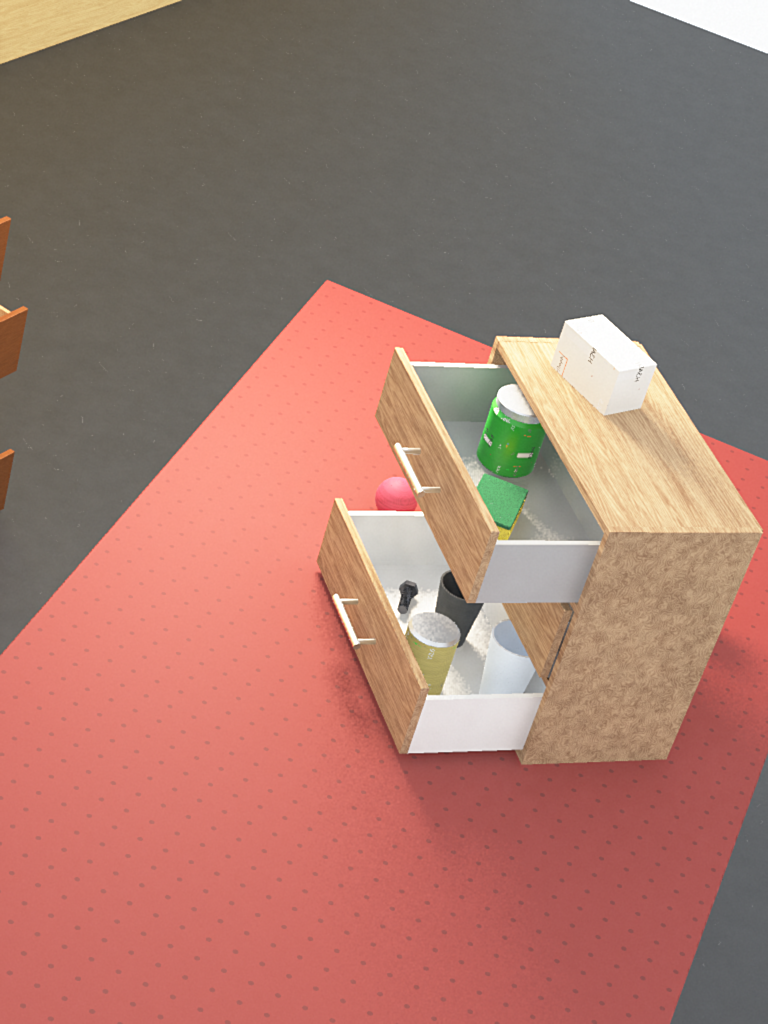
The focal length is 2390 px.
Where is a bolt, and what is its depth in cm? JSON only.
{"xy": [406, 595], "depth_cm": 349.5}
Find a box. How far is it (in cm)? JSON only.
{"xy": [603, 365], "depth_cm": 327.7}
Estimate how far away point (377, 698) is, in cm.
331.7
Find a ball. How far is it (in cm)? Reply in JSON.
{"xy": [395, 496], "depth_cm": 365.2}
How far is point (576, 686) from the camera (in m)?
3.240
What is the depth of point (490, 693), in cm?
335.4
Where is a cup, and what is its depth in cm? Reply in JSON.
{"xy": [506, 662], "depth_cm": 330.7}
